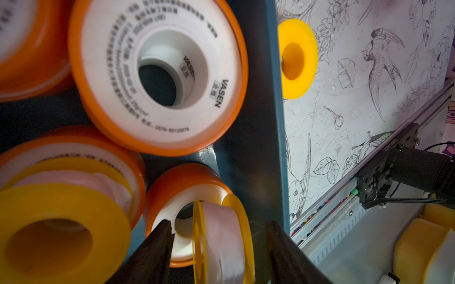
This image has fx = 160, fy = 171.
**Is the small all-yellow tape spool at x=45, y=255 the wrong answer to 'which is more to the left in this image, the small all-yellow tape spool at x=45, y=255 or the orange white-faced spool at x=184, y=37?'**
No

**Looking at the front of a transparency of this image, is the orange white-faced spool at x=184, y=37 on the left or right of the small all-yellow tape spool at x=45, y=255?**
Right

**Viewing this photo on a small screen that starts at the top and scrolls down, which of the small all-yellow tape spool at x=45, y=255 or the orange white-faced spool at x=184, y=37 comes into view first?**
The orange white-faced spool

